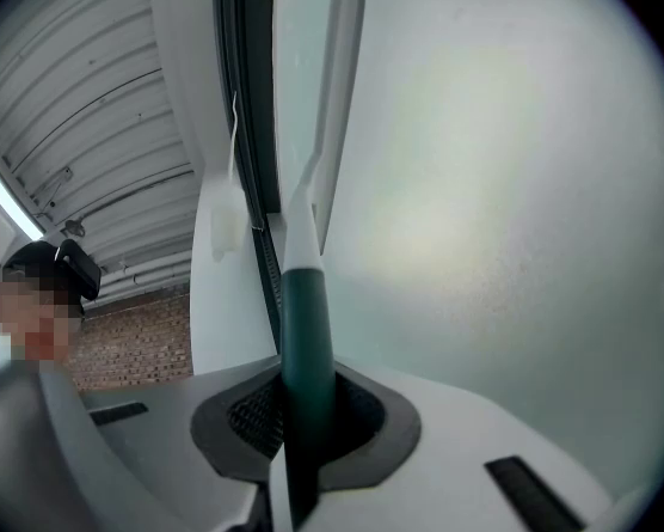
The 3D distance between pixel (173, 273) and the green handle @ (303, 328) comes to 76.6 inches.
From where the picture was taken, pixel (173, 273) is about 53.0 inches away.
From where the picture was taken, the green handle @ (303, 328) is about 3.2 inches away.
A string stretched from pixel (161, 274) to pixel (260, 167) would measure 65.9 inches.
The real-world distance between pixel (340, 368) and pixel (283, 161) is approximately 17.0 inches.
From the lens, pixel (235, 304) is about 18.9 inches away.
